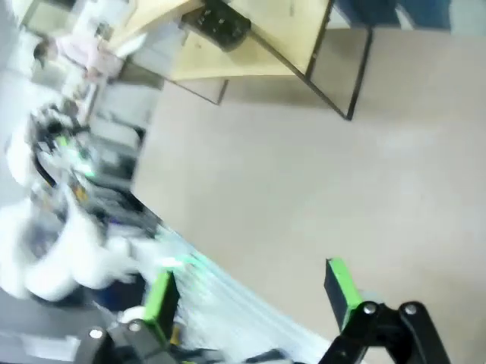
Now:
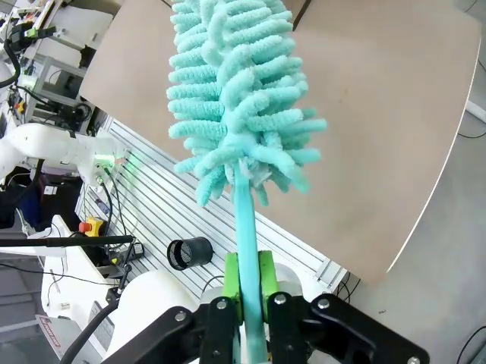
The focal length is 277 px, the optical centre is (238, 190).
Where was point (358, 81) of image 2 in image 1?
[432, 180]
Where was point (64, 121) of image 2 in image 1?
[130, 204]
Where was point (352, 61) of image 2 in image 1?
[423, 153]
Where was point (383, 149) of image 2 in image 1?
[465, 265]
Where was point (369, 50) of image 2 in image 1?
[440, 134]
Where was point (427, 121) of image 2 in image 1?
out of view
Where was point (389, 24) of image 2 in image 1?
[457, 93]
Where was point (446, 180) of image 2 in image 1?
out of view
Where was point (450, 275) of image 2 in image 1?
out of view
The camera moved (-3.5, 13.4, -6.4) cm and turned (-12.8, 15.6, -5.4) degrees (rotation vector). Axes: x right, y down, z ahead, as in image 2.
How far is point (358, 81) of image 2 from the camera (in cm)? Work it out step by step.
In image 1: (432, 180)
Lens distortion: too large to triangulate
Depth by eye: about 47.6 cm
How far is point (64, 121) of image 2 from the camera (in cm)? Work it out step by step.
In image 1: (130, 204)
Lens distortion: too large to triangulate
Depth by eye: about 230.7 cm
